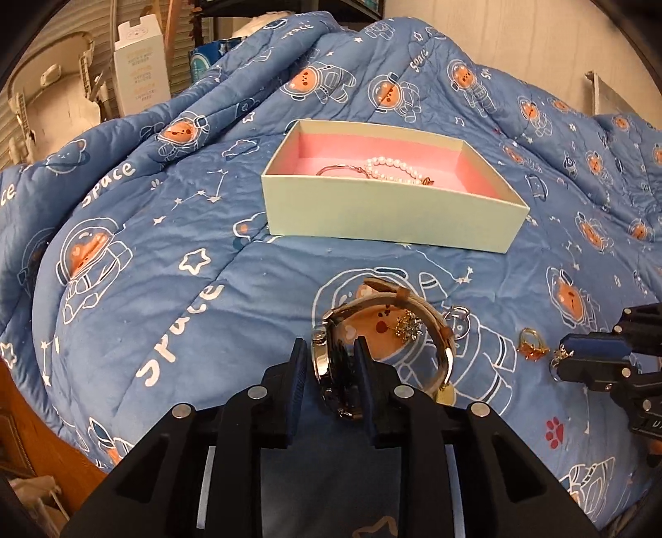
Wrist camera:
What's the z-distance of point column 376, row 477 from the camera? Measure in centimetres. 7.9
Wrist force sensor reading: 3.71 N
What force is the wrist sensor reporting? 3.71 N
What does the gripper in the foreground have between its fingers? It has a watch between its fingers.
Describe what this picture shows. Black robot grippers reach over a blue space-themed quilt with a watch, some rings and an open box of jewelry on it.
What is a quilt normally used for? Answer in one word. Warmth
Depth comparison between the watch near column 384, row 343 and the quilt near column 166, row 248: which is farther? quilt
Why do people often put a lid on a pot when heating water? A lid keeps the heat in, so the water boils sooner.
